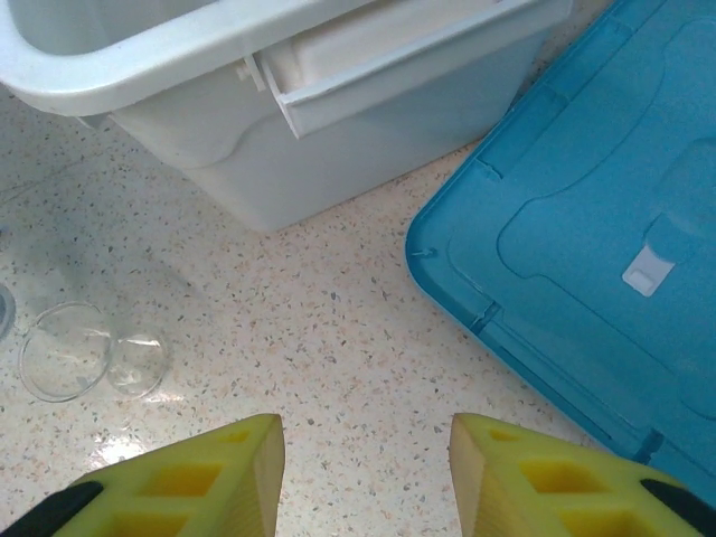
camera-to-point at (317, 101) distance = 12 cm
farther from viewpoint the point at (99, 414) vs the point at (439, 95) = the point at (99, 414)
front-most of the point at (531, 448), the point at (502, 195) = the point at (531, 448)
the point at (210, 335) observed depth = 27 cm
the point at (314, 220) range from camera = 29 cm
